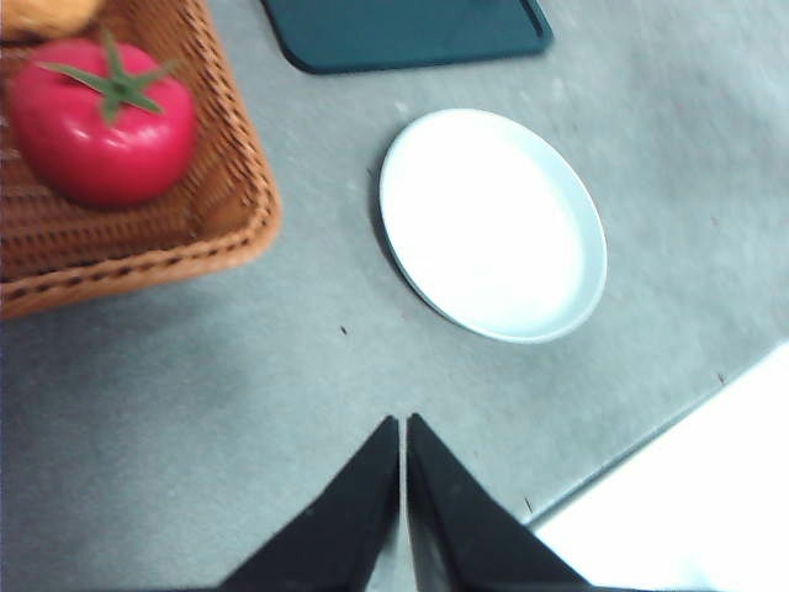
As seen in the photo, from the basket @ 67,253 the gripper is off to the right.
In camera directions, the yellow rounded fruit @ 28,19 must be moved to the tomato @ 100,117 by 60 mm right, 65 mm down and 40 mm back.
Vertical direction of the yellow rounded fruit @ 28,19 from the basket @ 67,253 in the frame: up
